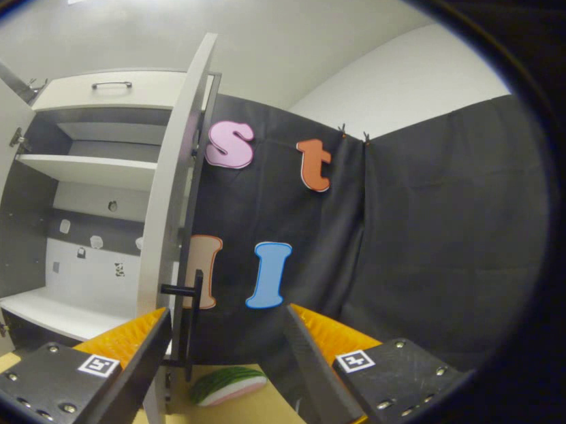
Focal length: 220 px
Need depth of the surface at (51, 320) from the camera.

25.0 centimetres

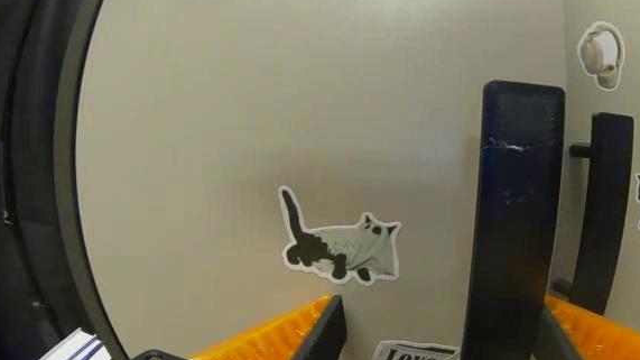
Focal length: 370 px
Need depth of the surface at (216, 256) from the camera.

15.9 centimetres

